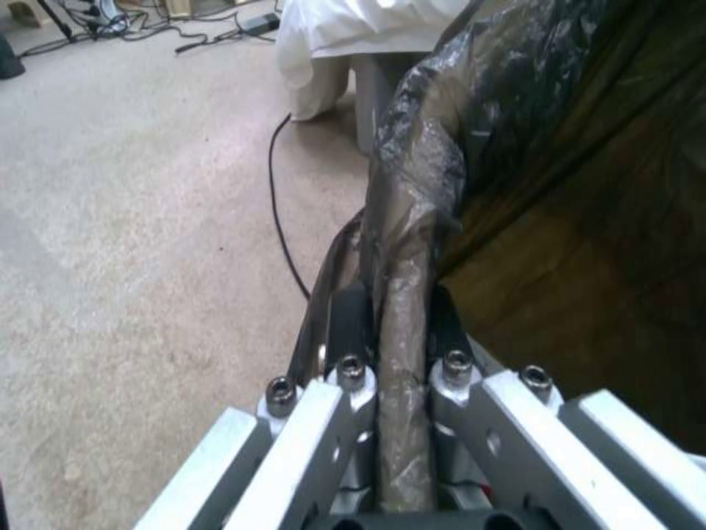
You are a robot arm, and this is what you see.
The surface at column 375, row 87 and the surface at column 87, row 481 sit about 25.5 inches from each other.
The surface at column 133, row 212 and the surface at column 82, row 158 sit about 10.4 inches from each other.
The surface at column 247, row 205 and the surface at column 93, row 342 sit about 11.8 inches from each other.
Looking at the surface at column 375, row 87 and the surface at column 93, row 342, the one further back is the surface at column 375, row 87.
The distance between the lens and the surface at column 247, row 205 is 27.2 inches.
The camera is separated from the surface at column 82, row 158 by 32.4 inches.
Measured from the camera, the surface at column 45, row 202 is 28.2 inches away.
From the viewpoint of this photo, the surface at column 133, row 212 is 27.1 inches away.
